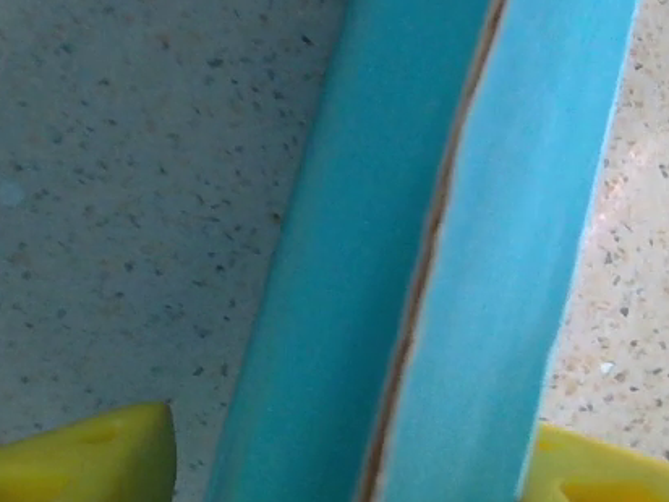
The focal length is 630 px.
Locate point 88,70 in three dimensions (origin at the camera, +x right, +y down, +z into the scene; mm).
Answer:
(-75, -55, 185)

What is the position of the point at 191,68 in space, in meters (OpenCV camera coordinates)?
(-0.044, -0.056, 0.189)

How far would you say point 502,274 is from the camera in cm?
6.7

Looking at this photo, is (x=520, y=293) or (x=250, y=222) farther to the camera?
(x=250, y=222)

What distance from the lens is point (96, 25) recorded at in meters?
0.185

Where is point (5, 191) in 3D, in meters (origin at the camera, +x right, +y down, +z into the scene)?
(-0.097, -0.017, 0.181)

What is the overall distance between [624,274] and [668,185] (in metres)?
0.034

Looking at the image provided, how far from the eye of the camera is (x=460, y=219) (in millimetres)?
65

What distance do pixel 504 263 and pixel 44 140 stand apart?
16.0 cm

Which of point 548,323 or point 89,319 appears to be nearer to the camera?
point 548,323

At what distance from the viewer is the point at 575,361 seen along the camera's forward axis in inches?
8.15

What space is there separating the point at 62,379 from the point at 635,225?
18.6 cm

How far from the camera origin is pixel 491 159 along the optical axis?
6.6 centimetres

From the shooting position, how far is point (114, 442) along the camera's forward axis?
0.077 metres

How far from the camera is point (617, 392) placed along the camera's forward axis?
0.686 feet

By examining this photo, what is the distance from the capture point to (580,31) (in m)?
0.069

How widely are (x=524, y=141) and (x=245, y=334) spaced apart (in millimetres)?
138

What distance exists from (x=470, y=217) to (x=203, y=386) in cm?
14.2

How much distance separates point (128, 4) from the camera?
0.186 meters

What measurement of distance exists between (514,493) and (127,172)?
0.496ft

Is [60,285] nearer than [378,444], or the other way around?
[378,444]
